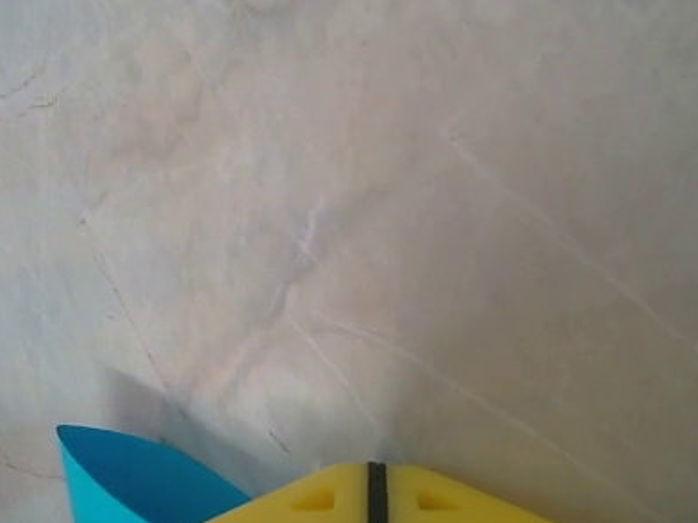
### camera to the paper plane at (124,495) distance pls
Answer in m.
0.120 m

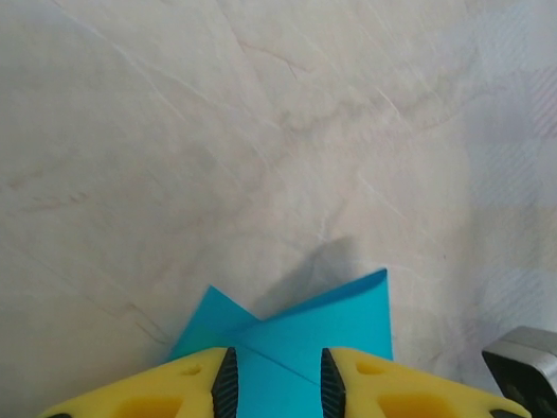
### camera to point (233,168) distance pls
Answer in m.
0.102 m

